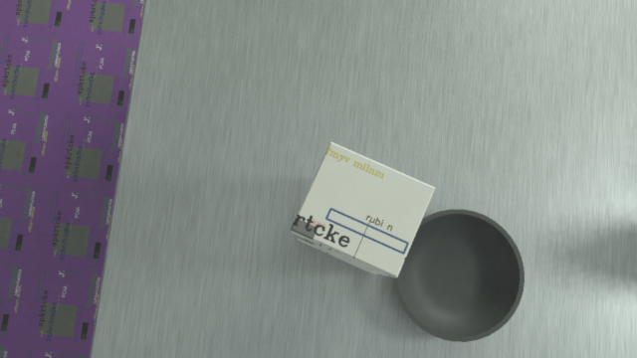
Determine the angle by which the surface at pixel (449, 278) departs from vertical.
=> 90 deg.
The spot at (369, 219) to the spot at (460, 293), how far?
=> 5.7 inches.
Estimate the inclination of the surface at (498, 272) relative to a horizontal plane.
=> 41 deg.
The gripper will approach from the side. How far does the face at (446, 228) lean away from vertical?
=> 46 deg.
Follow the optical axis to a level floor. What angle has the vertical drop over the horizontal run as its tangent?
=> 82 deg.
